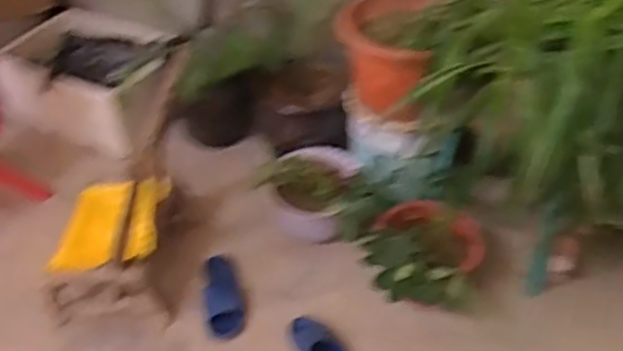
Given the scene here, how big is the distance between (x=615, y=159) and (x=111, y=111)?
136.1 cm

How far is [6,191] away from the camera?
180.1 cm

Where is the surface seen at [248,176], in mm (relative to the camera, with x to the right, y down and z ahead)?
(-190, 4, 1986)

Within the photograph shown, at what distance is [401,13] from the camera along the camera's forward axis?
159.9cm

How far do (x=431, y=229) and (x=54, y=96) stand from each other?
1.145 m

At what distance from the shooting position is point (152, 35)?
2051 millimetres

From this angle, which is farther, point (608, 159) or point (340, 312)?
point (340, 312)

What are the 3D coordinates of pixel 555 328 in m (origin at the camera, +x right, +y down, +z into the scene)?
(0.617, 0.389, 1.660)

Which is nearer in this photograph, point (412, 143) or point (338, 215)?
point (412, 143)

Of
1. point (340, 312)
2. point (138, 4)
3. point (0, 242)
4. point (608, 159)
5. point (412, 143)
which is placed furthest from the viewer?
point (138, 4)

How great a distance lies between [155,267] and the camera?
1.631 metres

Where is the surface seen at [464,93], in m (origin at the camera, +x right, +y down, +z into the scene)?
(0.345, -0.186, 1.481)

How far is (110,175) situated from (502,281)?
1.165 metres

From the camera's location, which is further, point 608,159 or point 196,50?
point 196,50

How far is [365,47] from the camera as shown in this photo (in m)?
1.670

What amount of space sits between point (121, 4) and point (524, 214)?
4.382ft

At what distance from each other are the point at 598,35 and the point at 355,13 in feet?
2.058

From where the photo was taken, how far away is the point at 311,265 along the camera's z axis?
5.566ft

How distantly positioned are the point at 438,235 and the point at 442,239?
0.048 ft

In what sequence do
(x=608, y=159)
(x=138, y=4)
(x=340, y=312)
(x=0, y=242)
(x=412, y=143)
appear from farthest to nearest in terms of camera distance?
(x=138, y=4) → (x=0, y=242) → (x=340, y=312) → (x=412, y=143) → (x=608, y=159)

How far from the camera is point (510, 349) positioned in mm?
1536

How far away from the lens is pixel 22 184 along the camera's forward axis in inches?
72.19

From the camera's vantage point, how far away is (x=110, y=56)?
2.198m
